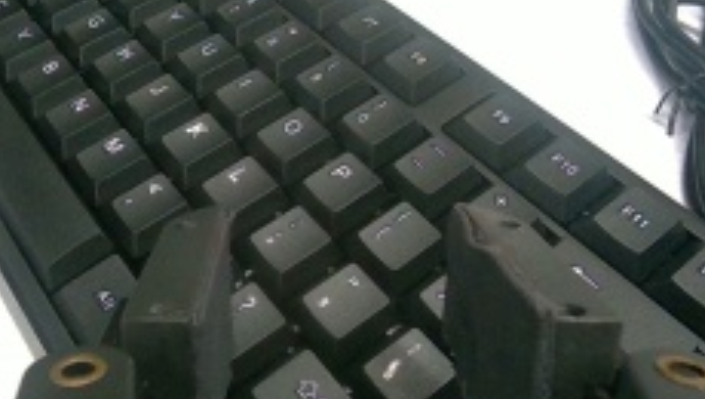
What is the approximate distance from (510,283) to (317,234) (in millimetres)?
69

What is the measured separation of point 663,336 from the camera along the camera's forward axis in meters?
0.132

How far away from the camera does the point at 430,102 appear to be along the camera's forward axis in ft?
0.566

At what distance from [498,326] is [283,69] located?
0.368ft

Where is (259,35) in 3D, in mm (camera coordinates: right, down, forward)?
(-27, -46, 188)

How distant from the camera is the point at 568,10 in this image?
229 millimetres

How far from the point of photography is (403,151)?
16.2 cm

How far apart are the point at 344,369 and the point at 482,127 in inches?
2.65

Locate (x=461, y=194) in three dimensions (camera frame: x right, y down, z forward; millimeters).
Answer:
(24, -1, 154)

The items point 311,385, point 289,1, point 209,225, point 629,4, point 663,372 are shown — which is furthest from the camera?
point 629,4

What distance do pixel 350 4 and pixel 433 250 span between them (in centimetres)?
8.5

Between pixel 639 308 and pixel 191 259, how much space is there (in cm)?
9.3

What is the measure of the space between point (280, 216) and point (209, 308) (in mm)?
73

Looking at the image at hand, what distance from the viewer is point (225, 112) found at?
0.167 meters

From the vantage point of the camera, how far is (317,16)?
18.9cm

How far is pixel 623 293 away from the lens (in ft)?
0.451

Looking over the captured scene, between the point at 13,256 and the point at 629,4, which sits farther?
the point at 629,4

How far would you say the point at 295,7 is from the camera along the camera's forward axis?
7.65 inches

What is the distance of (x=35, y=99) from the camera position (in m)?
0.170

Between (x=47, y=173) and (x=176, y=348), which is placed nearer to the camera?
(x=176, y=348)

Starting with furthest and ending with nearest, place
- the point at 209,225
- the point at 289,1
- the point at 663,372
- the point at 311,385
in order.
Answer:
the point at 289,1
the point at 311,385
the point at 209,225
the point at 663,372

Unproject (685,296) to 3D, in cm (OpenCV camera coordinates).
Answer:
(6.4, 1.9, 13.7)

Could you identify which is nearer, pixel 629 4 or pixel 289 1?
pixel 289 1
